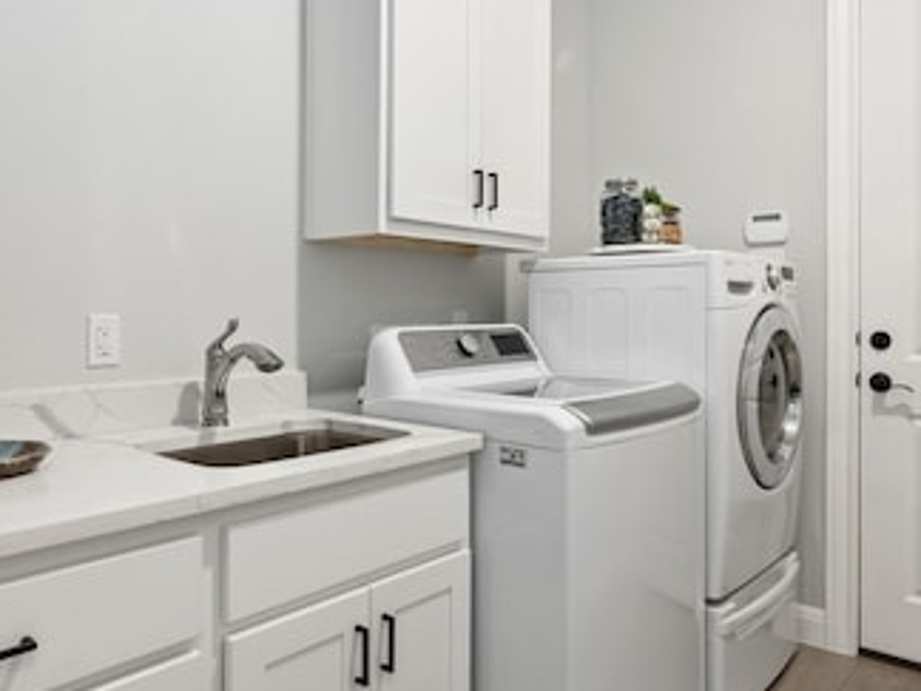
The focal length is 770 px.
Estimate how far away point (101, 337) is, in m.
1.621
